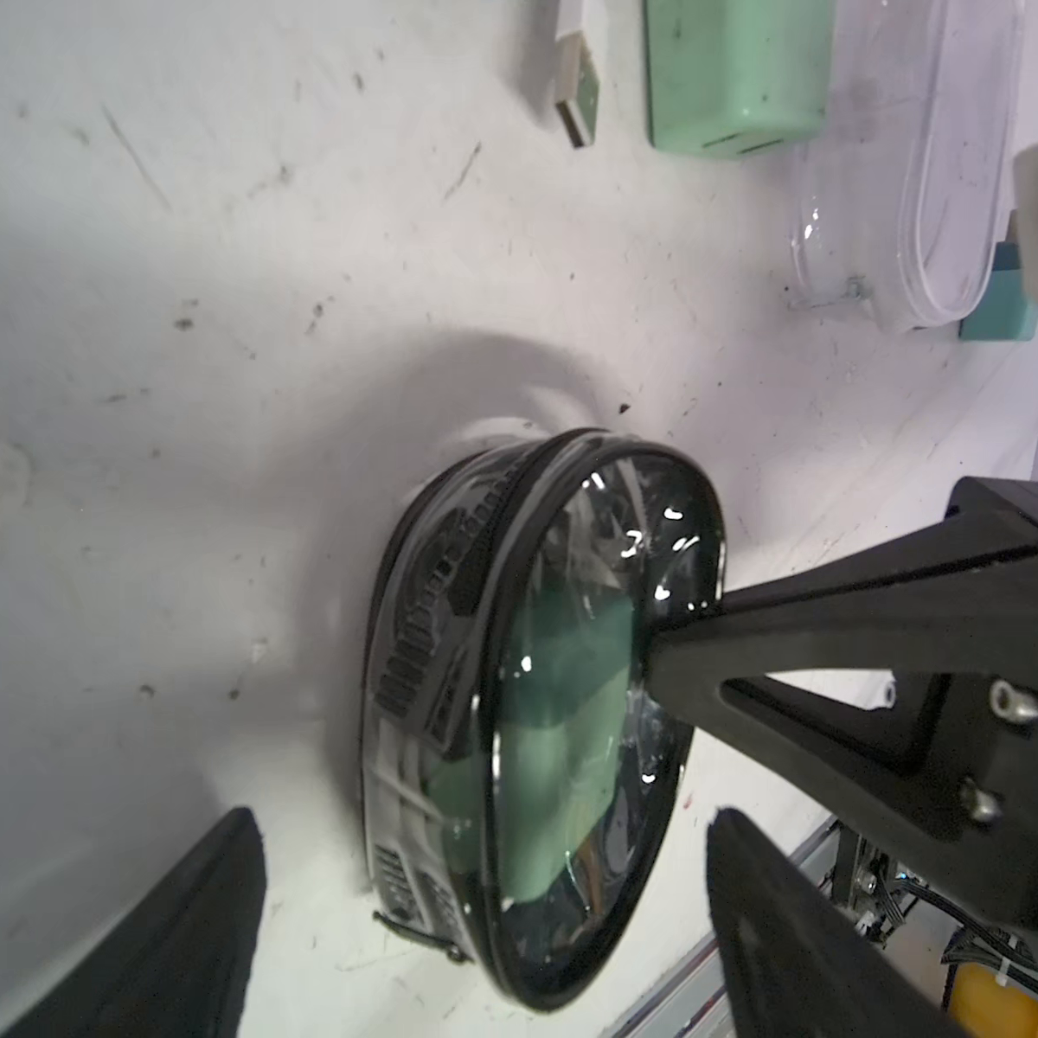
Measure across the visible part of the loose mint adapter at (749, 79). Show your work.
Real span ≈ 4.3 cm
Endpoints: (647, 79), (829, 79)
Apparent span = 829 - 647 = 182 px
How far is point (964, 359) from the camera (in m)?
0.329
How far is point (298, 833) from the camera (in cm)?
11.0
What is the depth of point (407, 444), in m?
0.110
